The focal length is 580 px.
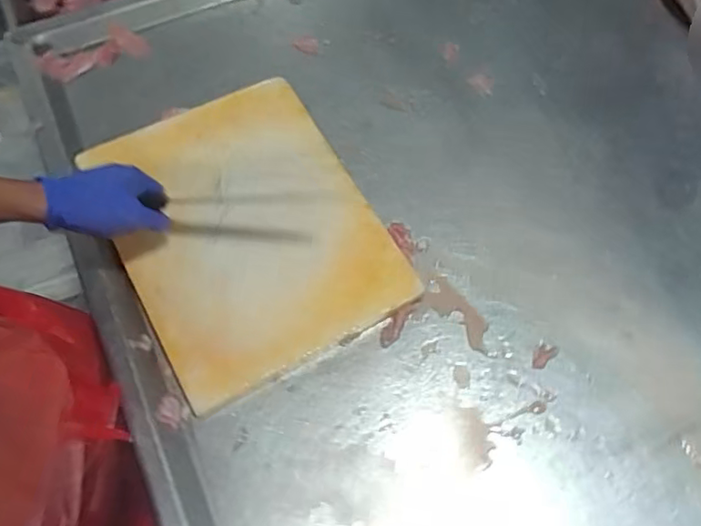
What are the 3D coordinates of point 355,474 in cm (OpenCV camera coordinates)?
(0.6, 23.3, 64.0)

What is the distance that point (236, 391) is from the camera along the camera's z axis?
2.121 feet

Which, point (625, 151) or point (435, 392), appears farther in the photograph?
point (625, 151)

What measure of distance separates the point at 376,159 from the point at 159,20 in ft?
1.261

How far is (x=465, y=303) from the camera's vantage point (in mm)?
724

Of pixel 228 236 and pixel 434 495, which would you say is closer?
pixel 434 495

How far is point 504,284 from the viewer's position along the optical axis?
0.732 meters

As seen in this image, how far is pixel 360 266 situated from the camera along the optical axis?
70.7cm

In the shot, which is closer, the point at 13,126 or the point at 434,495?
the point at 434,495

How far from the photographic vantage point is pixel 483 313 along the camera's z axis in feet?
2.357

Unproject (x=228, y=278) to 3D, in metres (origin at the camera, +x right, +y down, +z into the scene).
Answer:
(-0.145, 0.019, 0.694)

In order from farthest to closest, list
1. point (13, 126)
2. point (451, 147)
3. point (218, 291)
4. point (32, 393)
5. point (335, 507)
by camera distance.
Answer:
point (13, 126) → point (451, 147) → point (218, 291) → point (335, 507) → point (32, 393)

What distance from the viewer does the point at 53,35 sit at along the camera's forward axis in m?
0.842

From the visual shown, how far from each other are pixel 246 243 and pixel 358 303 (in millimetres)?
157

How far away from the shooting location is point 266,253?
71.1cm

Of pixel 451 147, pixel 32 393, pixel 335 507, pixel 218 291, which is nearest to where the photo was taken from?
pixel 32 393

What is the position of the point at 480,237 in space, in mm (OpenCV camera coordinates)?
(168, -32, 753)

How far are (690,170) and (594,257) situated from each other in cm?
21.4

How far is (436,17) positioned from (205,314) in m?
0.574

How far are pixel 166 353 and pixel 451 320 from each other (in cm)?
34.0

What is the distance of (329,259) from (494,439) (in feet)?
0.929

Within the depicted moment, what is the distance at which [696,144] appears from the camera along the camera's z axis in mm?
846

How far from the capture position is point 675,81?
0.897m
